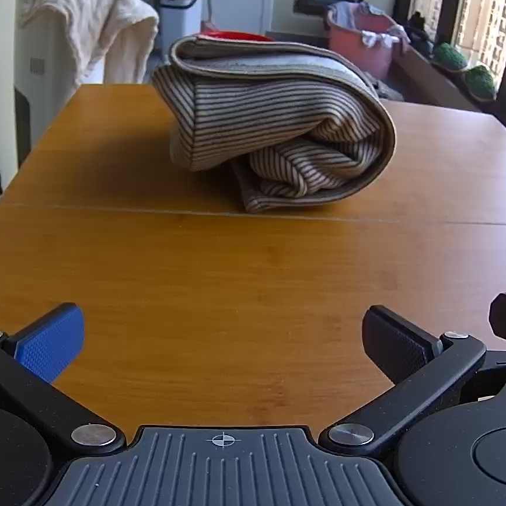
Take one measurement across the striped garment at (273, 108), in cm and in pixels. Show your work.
Real size ≈ 12.8 cm
Edge pixels: (264, 210), (280, 42)
Apparent size = √((280 - 264)² + (210 - 42)²) = 169 px
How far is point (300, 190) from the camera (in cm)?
32.1
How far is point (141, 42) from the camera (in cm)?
64.5
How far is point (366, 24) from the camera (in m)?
2.218
